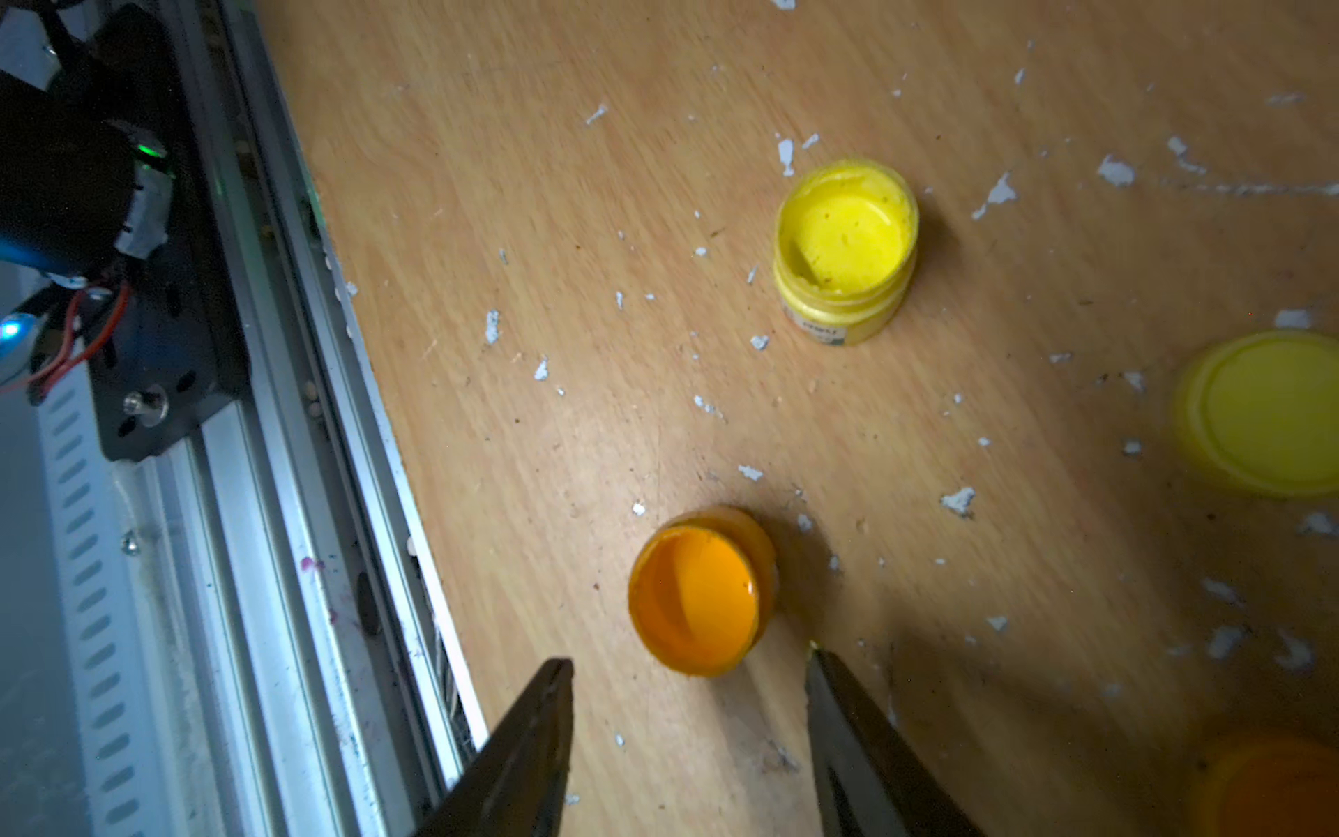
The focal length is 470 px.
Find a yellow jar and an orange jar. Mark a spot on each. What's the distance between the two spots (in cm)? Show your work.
Yellow jar: at (844, 251), depth: about 10.6 cm
Orange jar: at (697, 591), depth: about 10.5 cm
Difference in the image plane: about 7.9 cm
Depth difference = 10.6 - 10.5 = 0.1 cm
Distance = sqrt(difference in the image plane^2 + depth difference^2) = sqrt(7.9^2 + 0.1^2) = 7.9 cm
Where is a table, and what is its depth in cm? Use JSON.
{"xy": [579, 218], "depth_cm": 16.0}
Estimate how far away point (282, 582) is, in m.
0.176
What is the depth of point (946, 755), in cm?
11.4
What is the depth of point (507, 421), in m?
0.159
